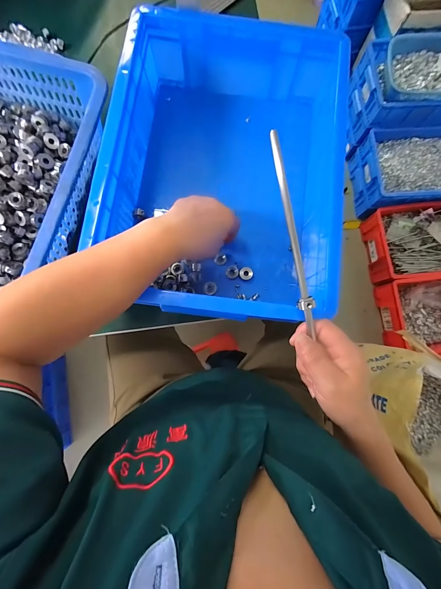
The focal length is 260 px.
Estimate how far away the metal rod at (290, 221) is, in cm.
27.3
